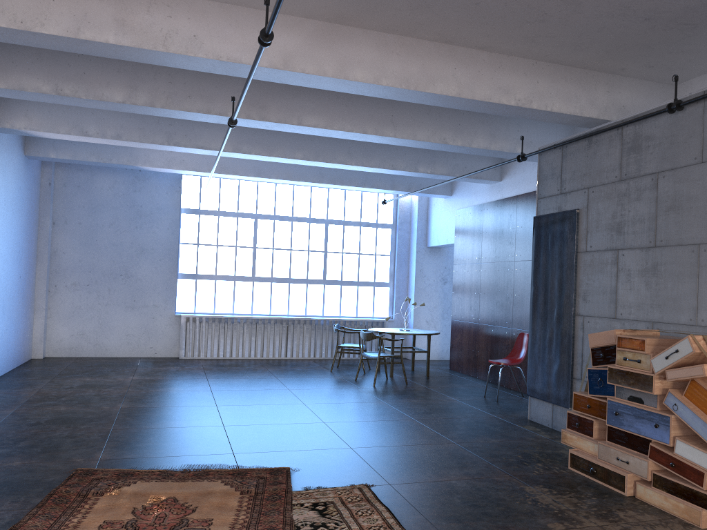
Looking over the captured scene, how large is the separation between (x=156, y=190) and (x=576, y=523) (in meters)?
10.4

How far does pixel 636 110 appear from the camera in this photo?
675cm

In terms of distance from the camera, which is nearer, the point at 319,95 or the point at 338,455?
the point at 338,455

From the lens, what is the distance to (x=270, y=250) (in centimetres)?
1292

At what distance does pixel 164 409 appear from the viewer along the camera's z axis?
23.8 feet

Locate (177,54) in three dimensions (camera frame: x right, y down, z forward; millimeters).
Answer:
(-1728, -1913, 5214)

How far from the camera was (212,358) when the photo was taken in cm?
1219

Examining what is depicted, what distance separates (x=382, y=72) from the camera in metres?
5.80

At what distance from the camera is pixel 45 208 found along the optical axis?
1124 centimetres

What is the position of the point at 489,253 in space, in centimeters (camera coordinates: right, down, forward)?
(193, -44, 1075)

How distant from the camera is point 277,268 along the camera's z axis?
13.0 metres

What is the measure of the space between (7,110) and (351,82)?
17.3 feet

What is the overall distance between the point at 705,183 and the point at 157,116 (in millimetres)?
7089

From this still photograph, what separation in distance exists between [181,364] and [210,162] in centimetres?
370

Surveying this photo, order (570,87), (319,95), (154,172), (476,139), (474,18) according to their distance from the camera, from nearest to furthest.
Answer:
(474,18) → (570,87) → (319,95) → (476,139) → (154,172)

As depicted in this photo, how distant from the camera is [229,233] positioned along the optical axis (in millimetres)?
12647

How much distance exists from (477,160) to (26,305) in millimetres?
8147

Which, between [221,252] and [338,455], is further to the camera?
[221,252]

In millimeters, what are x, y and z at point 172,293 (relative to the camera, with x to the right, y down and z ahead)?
(-4127, 304, 12175)

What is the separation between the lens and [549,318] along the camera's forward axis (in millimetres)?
7143

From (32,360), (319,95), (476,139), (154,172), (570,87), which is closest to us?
(570,87)

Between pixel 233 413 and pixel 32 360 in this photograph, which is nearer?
pixel 233 413

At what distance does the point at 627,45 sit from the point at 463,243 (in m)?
6.11
